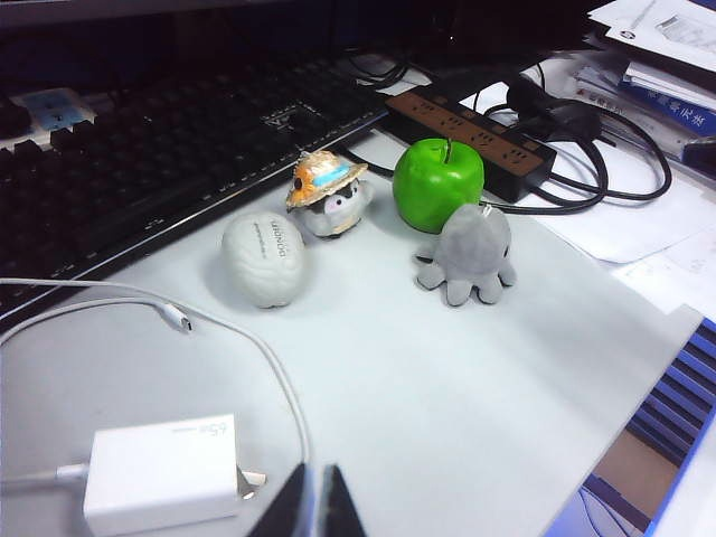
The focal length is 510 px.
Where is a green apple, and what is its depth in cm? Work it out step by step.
Location: (439, 178)
Opposite edges: (398, 211), (474, 149)
Size in the image = √((474 − 398)² + (211 − 149)²) = 98 px
True size ≈ 8.4 cm
Distance from the camera = focal length × true size ÷ size in the image = 510 × 8.4 ÷ 98 = 43.7 cm
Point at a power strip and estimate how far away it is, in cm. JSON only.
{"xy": [518, 162], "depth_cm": 51.2}
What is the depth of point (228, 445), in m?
0.256
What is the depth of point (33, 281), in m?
0.317
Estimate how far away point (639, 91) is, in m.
0.647
